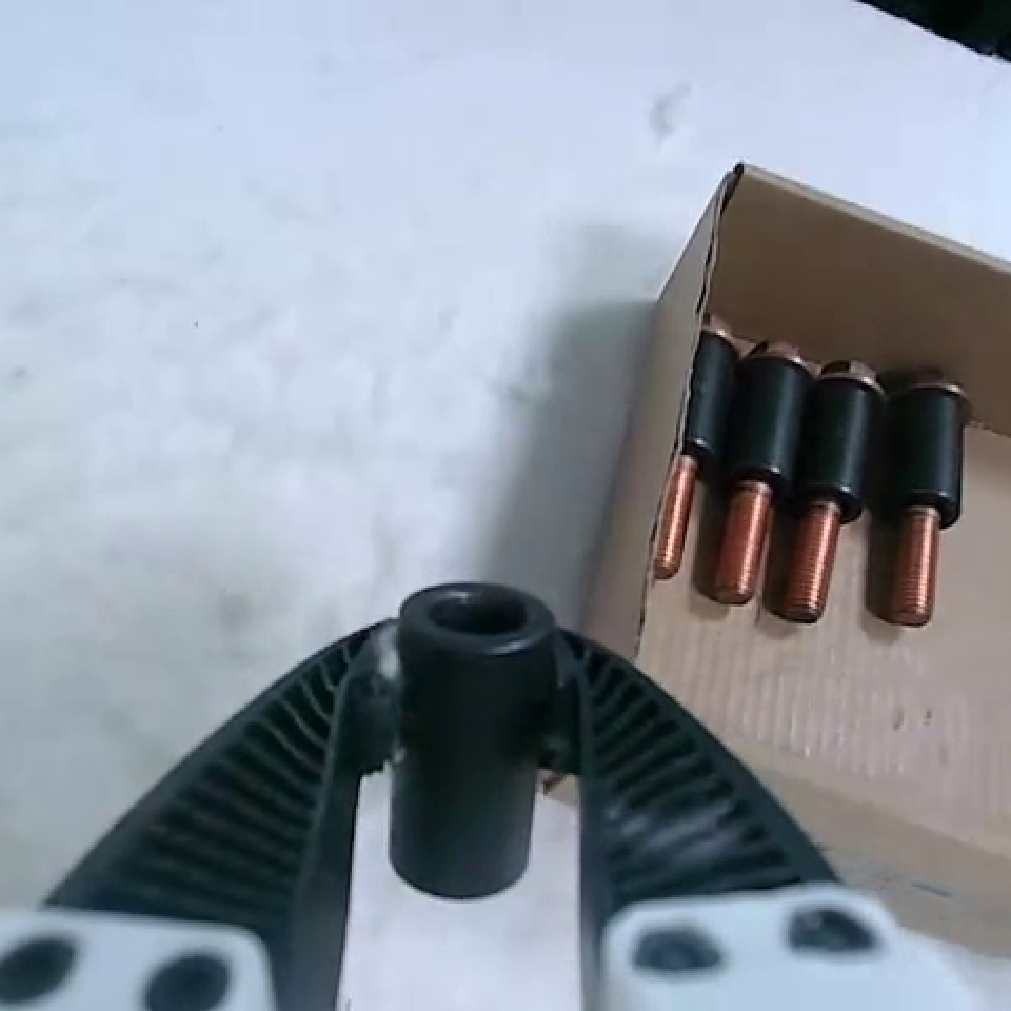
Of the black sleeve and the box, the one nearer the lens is the black sleeve.
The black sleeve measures 0.7 in across.
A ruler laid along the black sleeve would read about 1.8 in.
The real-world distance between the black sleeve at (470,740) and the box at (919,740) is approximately 5.5 in.
